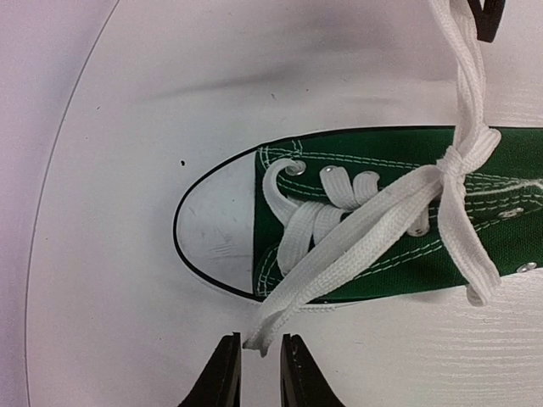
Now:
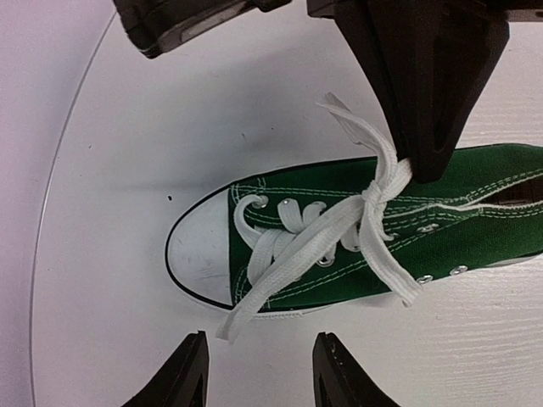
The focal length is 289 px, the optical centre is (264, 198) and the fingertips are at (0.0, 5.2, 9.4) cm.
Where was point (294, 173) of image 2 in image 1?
[338, 137]
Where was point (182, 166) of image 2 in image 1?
[198, 128]
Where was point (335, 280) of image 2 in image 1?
[386, 270]
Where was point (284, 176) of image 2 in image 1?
[325, 140]
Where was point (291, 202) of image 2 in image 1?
[336, 170]
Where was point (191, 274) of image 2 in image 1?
[204, 252]
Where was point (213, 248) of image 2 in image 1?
[234, 222]
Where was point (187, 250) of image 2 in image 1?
[200, 222]
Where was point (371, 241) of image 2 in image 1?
[455, 225]
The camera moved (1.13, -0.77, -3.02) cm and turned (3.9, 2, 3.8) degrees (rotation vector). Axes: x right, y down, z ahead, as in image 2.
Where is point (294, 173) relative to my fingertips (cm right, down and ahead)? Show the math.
In image 1: (338, 137)
Lens distortion: small
Corrected for the turn = (338, 137) rotated by (-3.9, -2, -3.8) degrees = (323, 153)
Shift in x = 323 − 294 = 29 px
Pixels from centre = 323 − 264 = 59 px
Depth = (focal length × move right − pixels from centre × move ahead) / shift = (289 × 1.13 − 59 × (-3.02)) / 29 = (326.57 − (-178.18)) / 29 = 504.75 / 29 = 17.4 cm
Right of the camera = (x − centre x) × depth / focal length = (294 − 264) × 17.4 / 289 = 1.8 cm
Down from the camera = (y − centre y) × depth / focal length = (173 − 198) × 17.4 / 289 = -1.5 cm
Offset = (right, down, depth) − fingertips = (1.8, -1.5, 17.4) − (0.0, 5.2, 9.4) = (1.8, -6.7, 8.0) cm
Between the fingers? no
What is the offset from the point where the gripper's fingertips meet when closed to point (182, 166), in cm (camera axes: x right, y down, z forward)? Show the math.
In image 1: (198, 128)
Lens distortion: too large to triangulate
Depth ≈ 24.3 cm
Right of the camera ≈ -7.1 cm
Down from the camera ≈ -2.7 cm
Offset = (right, down, depth) − fingertips = (-7.1, -2.7, 24.3) − (0.0, 5.2, 9.4) = (-7.1, -7.9, 14.9) cm
Between the fingers? no
